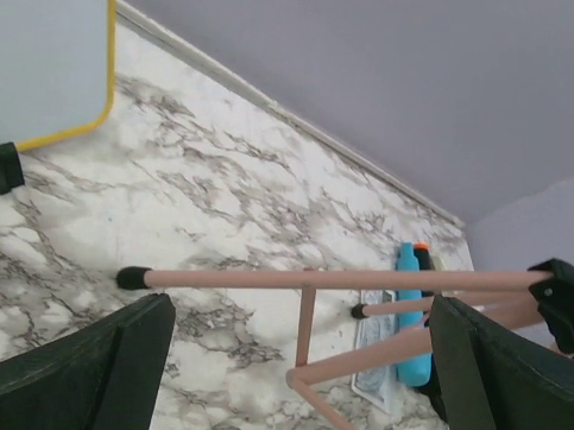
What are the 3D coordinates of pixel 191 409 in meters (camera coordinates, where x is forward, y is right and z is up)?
(0.375, -0.077, -0.158)

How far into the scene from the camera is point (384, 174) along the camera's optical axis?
80.2 centimetres

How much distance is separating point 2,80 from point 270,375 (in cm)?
32.0

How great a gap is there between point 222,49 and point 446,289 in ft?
1.441

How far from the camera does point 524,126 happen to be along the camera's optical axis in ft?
2.438

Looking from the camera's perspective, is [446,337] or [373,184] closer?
[446,337]

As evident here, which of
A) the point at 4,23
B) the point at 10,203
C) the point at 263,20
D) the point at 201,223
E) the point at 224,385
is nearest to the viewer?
the point at 4,23

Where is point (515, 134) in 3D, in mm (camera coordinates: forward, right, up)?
(760, 381, 134)

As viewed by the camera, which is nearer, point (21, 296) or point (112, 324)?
point (112, 324)

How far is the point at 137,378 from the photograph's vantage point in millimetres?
120

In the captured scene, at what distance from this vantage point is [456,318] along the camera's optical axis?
11.6cm

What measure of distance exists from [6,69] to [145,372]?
270 mm

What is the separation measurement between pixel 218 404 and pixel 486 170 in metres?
0.669

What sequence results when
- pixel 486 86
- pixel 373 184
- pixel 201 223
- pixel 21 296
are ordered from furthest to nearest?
pixel 373 184
pixel 486 86
pixel 201 223
pixel 21 296

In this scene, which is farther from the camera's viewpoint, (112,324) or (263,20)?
(263,20)

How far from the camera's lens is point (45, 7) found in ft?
1.043

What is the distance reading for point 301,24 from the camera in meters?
0.572

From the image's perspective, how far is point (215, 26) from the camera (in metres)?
0.572

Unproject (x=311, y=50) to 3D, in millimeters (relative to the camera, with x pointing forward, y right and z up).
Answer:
(606, 33, 208)

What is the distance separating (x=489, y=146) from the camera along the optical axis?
2.575 feet

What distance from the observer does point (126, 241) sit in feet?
1.319

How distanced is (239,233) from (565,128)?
59.7 cm

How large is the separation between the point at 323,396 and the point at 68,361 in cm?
43.3
